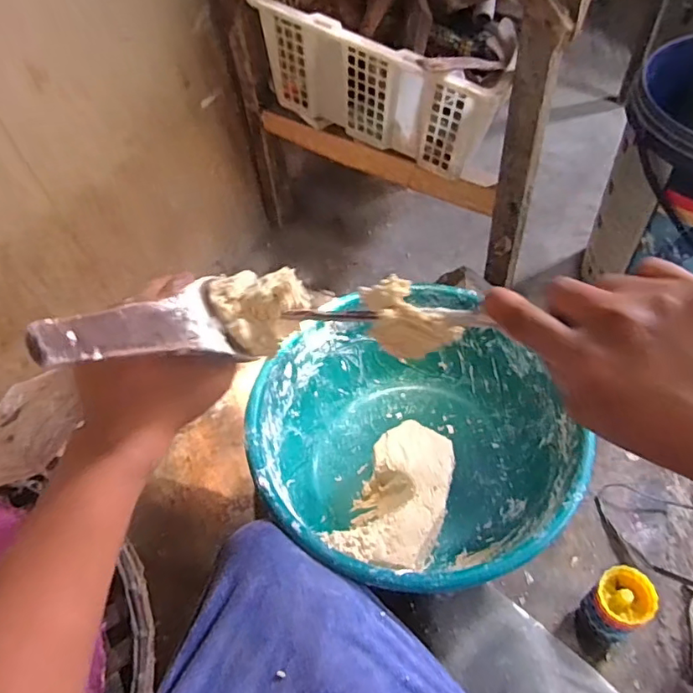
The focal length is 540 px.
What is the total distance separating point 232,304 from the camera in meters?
0.366

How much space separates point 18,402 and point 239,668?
0.326 metres

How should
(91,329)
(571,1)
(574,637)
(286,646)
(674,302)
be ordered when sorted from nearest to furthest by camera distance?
(674,302) → (91,329) → (286,646) → (571,1) → (574,637)

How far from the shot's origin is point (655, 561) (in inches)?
28.26

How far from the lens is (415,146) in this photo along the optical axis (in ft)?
2.655

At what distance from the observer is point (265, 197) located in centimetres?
110.7

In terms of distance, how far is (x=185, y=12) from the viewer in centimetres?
83.4

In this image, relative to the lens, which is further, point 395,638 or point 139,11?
point 139,11

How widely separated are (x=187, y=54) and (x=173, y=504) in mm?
672

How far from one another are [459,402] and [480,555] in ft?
0.849

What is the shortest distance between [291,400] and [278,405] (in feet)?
0.122

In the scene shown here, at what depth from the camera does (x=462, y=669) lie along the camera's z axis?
0.600 metres

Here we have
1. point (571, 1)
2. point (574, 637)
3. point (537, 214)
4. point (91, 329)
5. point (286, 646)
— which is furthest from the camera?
point (537, 214)

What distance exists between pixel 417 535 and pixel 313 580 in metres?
0.176

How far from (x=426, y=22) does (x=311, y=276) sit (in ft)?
1.620

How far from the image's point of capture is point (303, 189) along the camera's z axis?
3.896 feet

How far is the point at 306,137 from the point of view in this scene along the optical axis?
3.142 feet

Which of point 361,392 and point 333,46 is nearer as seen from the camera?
point 333,46

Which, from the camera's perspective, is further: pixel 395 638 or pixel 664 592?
pixel 664 592

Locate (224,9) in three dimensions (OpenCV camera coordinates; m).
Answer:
(-0.174, -0.487, 0.842)

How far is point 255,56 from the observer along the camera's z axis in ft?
2.947

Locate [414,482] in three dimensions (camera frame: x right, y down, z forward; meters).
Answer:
(0.093, 0.185, 0.726)

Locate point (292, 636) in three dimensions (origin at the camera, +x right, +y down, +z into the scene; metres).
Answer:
(-0.054, 0.291, 0.534)
